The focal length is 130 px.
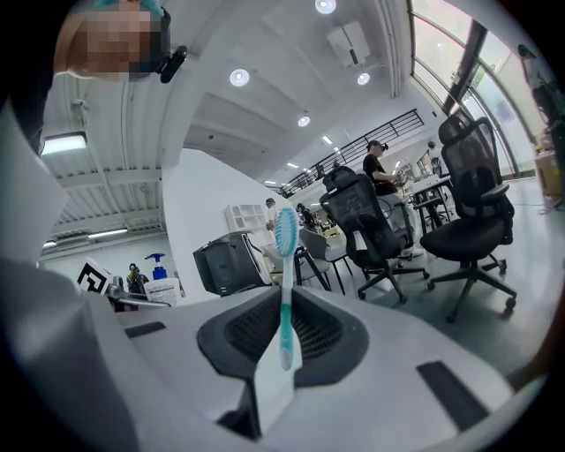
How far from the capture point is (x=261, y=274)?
5.488ft

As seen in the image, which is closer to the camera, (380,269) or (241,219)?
(380,269)

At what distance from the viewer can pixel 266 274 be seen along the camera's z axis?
172.8 centimetres

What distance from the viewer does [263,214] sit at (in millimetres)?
3585

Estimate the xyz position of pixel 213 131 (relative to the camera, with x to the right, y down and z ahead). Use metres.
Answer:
(-3.127, -3.867, 4.555)

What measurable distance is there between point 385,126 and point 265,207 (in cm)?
564.0

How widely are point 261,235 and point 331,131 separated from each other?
19.066ft

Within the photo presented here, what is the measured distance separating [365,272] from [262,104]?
20.979 feet

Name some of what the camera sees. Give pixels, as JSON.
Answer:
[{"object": "thin teal-and-white toothbrush", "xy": [285, 290]}]

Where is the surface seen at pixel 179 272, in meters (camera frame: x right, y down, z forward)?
(-1.338, 0.623, 1.336)

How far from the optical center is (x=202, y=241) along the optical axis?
232.7 cm

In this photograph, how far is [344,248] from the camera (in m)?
1.456

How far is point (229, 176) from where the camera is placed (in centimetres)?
344.7

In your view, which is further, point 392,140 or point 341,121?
point 341,121

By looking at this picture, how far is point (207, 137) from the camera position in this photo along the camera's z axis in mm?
4686

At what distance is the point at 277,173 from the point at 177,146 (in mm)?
6248

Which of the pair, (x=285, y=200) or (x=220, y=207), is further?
(x=285, y=200)

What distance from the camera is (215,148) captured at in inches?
212.55
